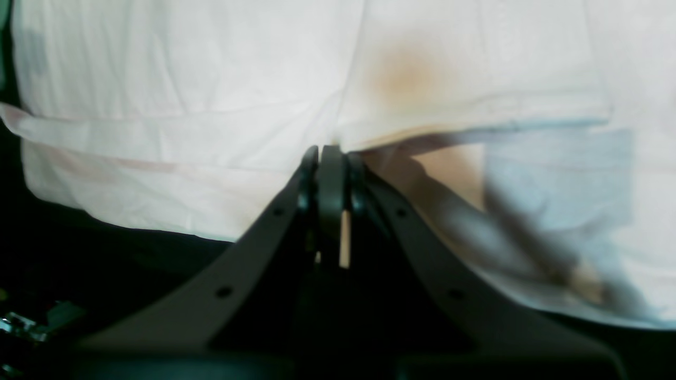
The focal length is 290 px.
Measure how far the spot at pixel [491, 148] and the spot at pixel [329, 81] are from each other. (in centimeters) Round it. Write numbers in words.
eight centimetres
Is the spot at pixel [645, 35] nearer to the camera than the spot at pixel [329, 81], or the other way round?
the spot at pixel [645, 35]
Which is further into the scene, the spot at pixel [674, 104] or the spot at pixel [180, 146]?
the spot at pixel [180, 146]
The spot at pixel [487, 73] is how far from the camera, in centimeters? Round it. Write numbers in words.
eleven centimetres
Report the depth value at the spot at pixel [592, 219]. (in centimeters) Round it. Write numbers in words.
eleven centimetres
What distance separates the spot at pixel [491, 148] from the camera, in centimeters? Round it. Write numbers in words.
twelve centimetres
